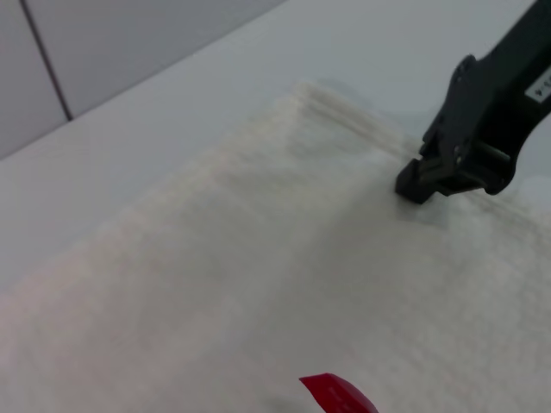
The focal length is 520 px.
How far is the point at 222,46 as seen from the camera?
469 mm

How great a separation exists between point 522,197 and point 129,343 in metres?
0.27

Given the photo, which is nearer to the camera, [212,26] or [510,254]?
[510,254]

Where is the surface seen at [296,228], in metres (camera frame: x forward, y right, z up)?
(0.341, 0.013, -0.014)

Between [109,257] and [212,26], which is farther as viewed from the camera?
[212,26]

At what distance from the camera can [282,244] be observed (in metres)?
0.33

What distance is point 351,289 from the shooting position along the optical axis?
12.30 inches

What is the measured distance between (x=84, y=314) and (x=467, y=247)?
235 millimetres

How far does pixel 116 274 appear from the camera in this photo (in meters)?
0.32

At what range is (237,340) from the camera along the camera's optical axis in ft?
0.95

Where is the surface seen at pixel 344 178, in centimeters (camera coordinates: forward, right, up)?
(36.9, 4.8, 2.0)

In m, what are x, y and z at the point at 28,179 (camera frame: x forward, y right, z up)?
(0.368, -0.172, 0.019)

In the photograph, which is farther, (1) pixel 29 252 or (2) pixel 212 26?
(2) pixel 212 26

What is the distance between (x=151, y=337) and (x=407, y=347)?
141 mm

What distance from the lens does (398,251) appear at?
12.99 inches

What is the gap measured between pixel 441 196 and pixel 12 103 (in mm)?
297

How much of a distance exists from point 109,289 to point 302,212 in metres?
0.13

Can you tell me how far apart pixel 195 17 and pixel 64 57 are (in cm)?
11.8

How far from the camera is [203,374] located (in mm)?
279

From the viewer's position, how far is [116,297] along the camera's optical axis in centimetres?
30.9

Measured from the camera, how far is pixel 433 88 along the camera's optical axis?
42.9 cm
